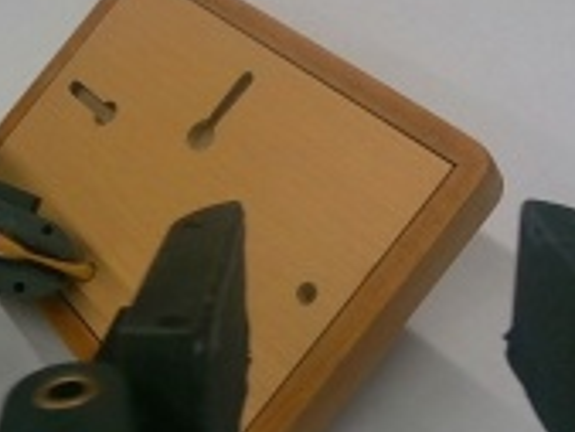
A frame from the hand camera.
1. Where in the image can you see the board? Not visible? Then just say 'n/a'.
(280, 161)
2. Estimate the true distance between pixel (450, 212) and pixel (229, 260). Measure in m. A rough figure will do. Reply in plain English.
The segment joining pixel (450, 212) and pixel (229, 260) has a length of 0.11 m.
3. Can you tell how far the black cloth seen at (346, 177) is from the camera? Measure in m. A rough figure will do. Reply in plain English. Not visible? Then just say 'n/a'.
n/a
